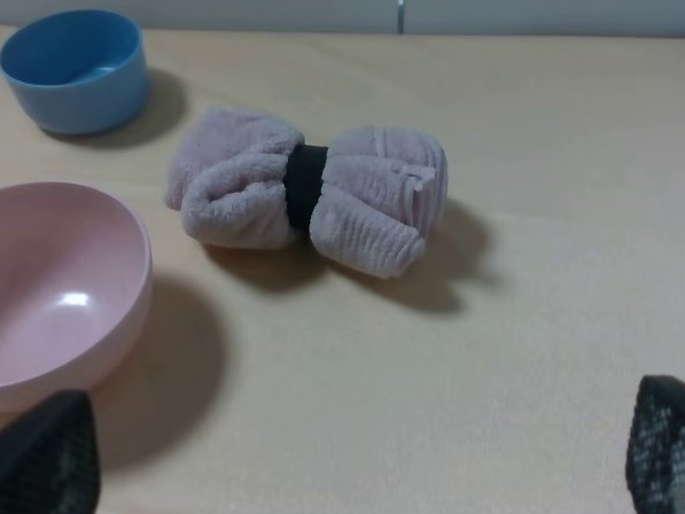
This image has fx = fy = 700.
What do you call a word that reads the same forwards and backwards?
A palindrome
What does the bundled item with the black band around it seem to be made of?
It seems to be made of soft, fluffy fabric.
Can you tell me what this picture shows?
A pale tabletop holds a pink bowl, a small blue cup-like container and a mauve cloth bundled with a black band, with dark gripper fingers at the lower corners.
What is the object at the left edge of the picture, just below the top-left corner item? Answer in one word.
Bowl
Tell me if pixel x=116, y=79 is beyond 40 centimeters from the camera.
yes
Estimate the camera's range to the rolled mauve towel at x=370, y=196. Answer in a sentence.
It's about 42.0 centimeters away.
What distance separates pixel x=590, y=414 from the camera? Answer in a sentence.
I'd estimate 39.7 centimeters.
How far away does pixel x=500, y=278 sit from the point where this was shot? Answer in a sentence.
It's roughly 46.7 centimeters from the lens.
